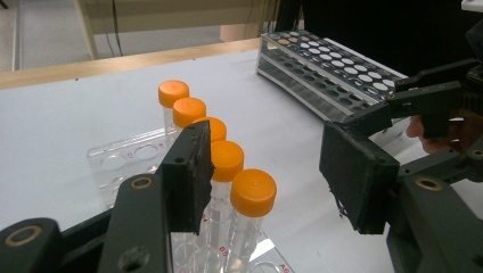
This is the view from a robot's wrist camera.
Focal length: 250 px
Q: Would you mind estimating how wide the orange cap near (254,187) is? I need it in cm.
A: My estimate is 2.0 centimetres.
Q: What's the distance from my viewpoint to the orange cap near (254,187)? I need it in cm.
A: The depth is 11.1 centimetres.
